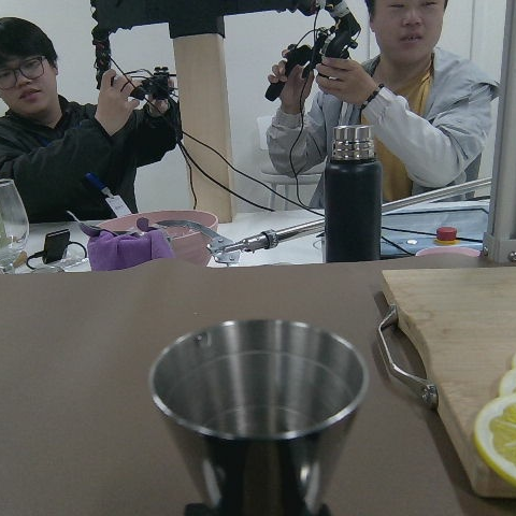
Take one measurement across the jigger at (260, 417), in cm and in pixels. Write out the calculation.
Actual size ≈ 3.9 cm
Edges: (165, 417), (353, 417)
Size in the image = 353 - 165 = 188 px
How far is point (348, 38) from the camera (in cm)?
102.2
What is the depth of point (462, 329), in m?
0.319
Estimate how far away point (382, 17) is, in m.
1.097
